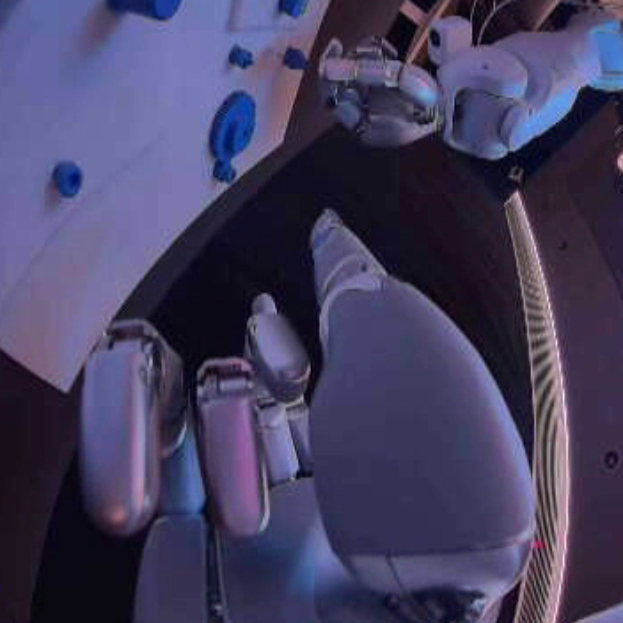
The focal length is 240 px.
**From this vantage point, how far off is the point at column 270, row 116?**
28.3 cm

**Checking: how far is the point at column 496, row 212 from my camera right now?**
157.2 cm

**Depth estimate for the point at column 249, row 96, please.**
20.6 cm

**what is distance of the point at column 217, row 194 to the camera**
27.7 cm

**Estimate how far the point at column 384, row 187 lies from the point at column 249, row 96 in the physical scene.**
101.5 cm

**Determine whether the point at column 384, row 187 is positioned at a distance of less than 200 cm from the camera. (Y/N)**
Y

